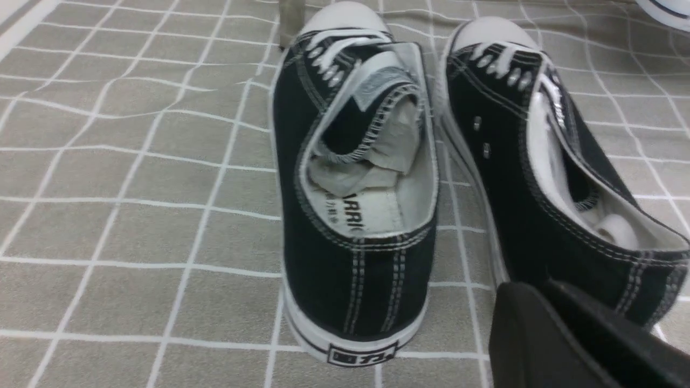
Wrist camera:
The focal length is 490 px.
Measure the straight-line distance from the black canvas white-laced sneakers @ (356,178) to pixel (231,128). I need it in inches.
4.8 inches
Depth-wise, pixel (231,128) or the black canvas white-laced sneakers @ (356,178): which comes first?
The black canvas white-laced sneakers @ (356,178)
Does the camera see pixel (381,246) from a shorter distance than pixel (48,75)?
Yes
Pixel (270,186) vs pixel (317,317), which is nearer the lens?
Pixel (317,317)
